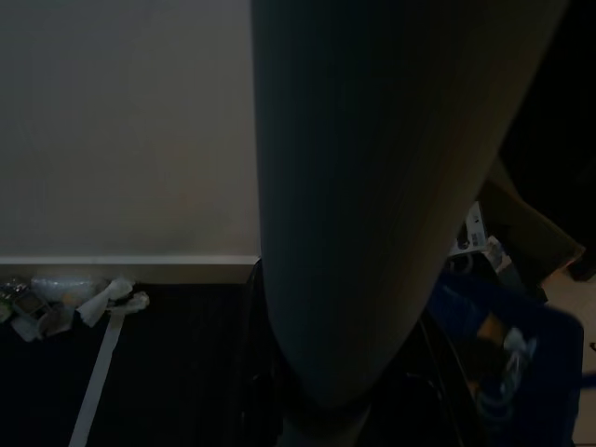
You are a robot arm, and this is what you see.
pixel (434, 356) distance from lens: 6.6 cm
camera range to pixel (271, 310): 6.5 cm
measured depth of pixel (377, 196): 5.1 cm
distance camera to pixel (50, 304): 67.9 cm
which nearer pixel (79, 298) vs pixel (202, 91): pixel (202, 91)
